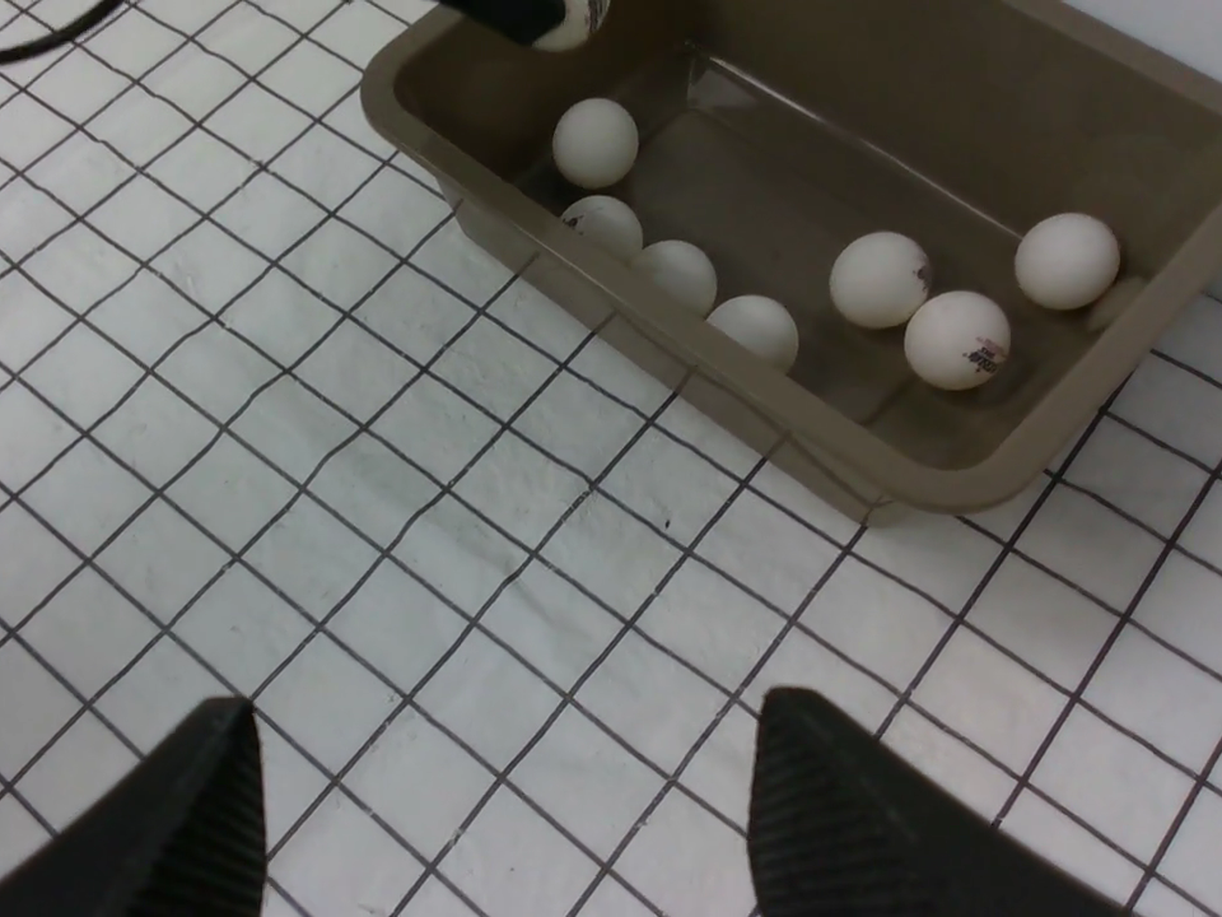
### depth of the plain ball at (596,135)
No need to be exact. Don't use digits.
fifty-three centimetres

### Is the plain ball at (596,135)'s width under 8 centimetres?
yes

